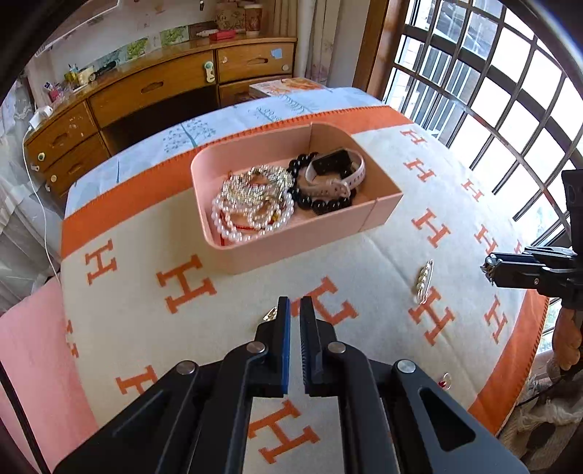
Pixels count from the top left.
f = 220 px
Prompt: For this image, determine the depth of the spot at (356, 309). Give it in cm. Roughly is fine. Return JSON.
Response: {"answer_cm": 18}

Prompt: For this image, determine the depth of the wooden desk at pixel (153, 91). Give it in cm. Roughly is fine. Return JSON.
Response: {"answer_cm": 55}

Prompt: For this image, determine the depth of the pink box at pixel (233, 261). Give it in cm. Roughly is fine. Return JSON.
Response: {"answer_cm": 17}

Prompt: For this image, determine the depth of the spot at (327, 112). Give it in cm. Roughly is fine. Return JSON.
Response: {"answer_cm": 35}

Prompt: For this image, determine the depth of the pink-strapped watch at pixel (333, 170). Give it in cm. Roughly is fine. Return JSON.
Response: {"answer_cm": 25}

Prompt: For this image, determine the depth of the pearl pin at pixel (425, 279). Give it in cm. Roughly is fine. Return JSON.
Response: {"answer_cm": 19}

